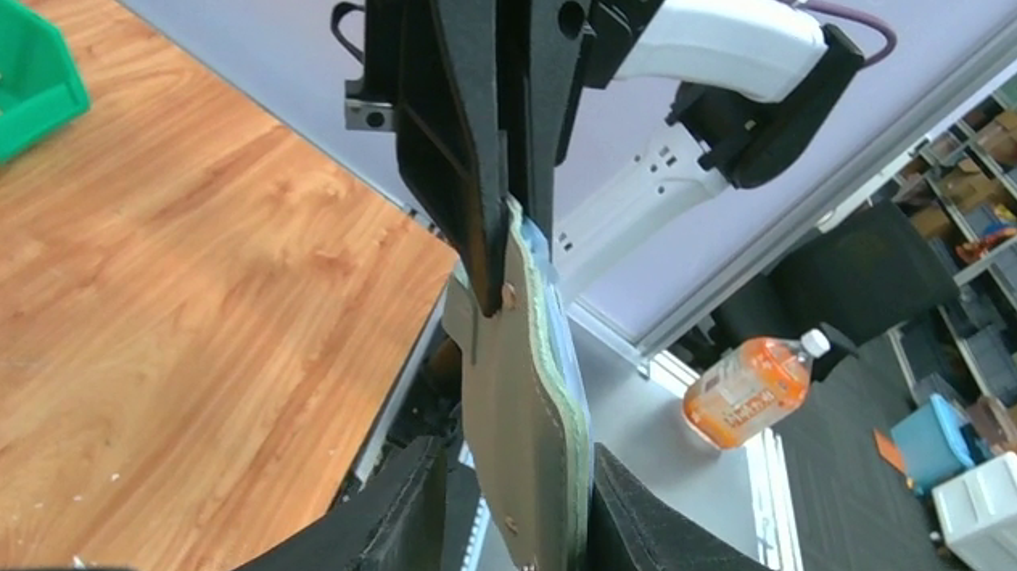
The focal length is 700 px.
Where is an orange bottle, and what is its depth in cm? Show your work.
Location: (747, 391)
Endpoints: (692, 428), (825, 339)
Size in the image = √((825 - 692)² + (428 - 339)²) = 160 px
Actual size ≈ 20.5 cm
Distance = focal length × actual size / size in the image = 700 × 20.5 / 160 = 89.7 cm
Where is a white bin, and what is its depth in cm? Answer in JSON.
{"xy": [1003, 515], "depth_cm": 305.8}
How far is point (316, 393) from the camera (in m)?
0.603
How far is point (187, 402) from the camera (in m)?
0.524
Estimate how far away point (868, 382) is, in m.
4.210
